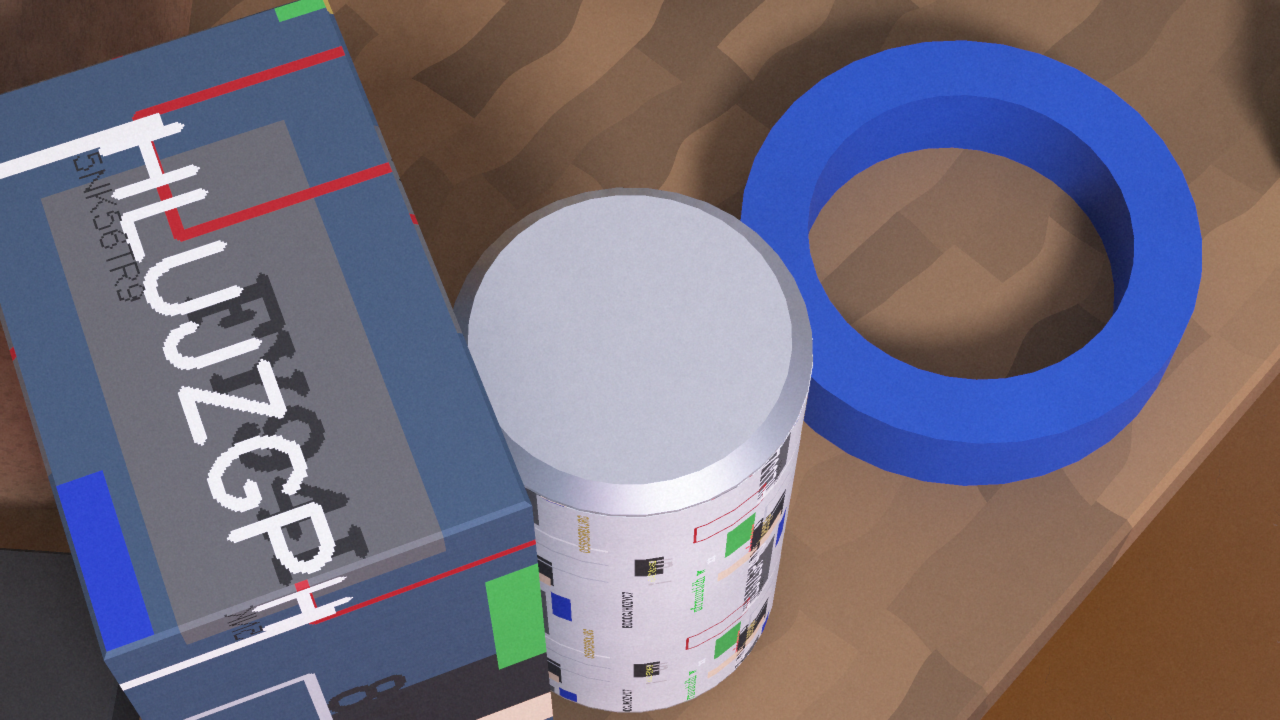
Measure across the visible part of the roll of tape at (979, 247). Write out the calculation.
Actual span: about 11.0 cm
Edge pixels: (915, 44), (1050, 472)
Apparent span = sqrt((1050 - 915)^2 + (472 - 44)^2) = 449 px
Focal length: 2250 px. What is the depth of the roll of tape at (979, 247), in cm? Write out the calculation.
Depth = focal length * actual span / apparent span = 2250 * 11.0 / 449 = 55.1 cm
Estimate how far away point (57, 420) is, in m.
0.334
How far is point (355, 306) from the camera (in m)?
0.343
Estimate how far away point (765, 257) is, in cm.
40.9
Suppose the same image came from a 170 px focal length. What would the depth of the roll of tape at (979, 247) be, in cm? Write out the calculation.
Depth = focal length * actual span / apparent span = 170 * 11.0 / 449 = 4.2 cm
